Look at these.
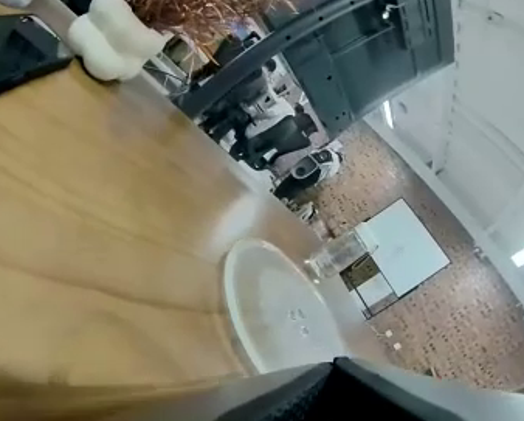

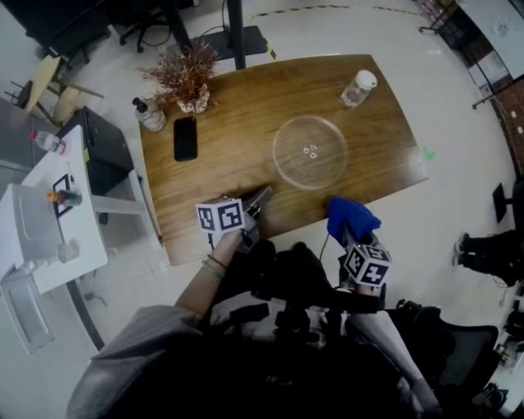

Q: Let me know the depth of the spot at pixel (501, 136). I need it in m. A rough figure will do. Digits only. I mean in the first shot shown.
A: 1.7
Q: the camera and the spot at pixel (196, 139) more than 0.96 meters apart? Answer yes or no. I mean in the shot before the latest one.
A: No.
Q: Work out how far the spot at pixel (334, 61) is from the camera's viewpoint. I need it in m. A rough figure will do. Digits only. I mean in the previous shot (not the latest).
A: 0.7
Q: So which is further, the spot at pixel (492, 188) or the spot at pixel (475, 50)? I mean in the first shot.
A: spot at pixel (492, 188)
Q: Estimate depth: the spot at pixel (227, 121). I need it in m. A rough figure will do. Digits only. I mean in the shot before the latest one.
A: 2.5
